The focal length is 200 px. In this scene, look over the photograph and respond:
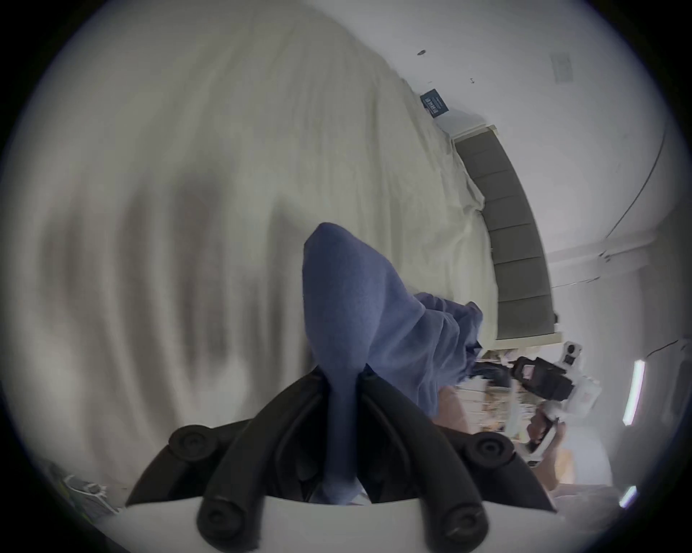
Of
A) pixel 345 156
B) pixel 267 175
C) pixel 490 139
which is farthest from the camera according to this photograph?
pixel 490 139

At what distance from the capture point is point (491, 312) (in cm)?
65.7

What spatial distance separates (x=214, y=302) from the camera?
10.2cm

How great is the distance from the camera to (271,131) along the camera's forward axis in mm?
135

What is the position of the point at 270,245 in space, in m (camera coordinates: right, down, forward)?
(-0.051, -0.021, 0.132)

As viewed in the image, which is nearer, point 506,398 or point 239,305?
point 239,305

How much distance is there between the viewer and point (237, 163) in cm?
11.5

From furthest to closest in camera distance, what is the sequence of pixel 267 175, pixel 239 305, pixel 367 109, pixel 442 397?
pixel 442 397, pixel 367 109, pixel 267 175, pixel 239 305

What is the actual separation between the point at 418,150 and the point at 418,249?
0.918 ft

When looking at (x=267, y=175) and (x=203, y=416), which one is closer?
(x=203, y=416)

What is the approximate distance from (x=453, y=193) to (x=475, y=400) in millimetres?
2187

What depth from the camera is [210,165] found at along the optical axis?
0.101 m

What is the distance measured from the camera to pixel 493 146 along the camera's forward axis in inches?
30.48

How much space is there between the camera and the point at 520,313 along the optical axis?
63.2cm

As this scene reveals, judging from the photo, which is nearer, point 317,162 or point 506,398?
point 317,162

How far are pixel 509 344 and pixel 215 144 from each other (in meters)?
1.033

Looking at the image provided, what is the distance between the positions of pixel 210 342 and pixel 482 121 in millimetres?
1514

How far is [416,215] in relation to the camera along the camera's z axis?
0.315m

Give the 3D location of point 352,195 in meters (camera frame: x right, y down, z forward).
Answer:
(0.006, -0.086, 0.203)

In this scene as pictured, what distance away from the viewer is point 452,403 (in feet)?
1.165

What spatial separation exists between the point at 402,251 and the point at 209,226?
0.222m

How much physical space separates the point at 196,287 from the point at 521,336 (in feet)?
3.244

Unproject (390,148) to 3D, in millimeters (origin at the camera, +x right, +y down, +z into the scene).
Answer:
(74, -215, 291)
